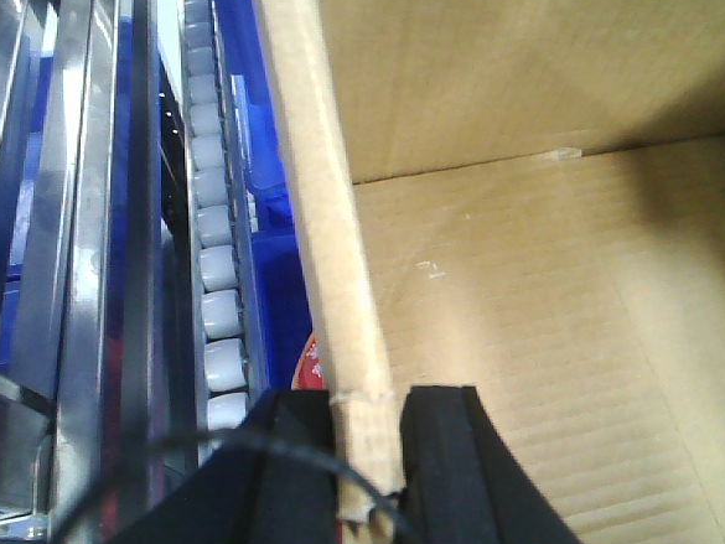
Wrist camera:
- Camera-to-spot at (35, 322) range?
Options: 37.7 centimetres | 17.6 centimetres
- 37.7 centimetres
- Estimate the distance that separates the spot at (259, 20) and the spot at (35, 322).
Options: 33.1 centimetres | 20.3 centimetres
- 33.1 centimetres
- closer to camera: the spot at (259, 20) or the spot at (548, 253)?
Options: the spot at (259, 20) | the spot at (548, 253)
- the spot at (259, 20)
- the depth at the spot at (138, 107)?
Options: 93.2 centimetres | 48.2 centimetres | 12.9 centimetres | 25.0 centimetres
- 48.2 centimetres
